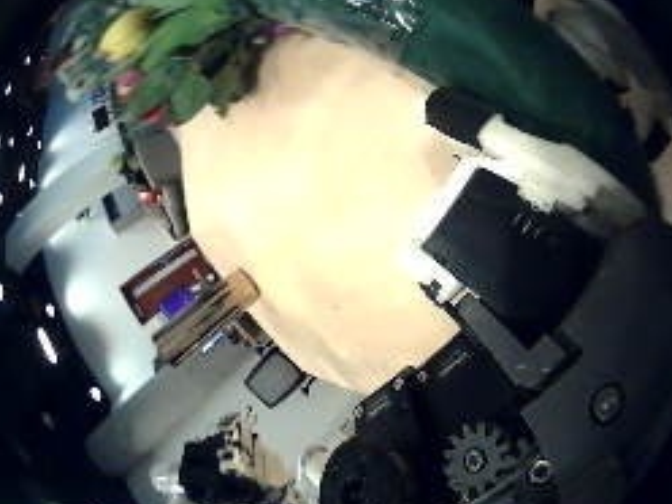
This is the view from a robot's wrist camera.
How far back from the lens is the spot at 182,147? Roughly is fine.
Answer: 36 cm
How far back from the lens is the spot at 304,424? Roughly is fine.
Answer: 183 cm
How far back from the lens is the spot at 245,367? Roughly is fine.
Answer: 222 cm
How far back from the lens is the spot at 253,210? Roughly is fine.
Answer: 29 cm
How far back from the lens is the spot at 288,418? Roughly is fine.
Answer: 187 cm
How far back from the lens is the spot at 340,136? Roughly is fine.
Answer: 15 cm
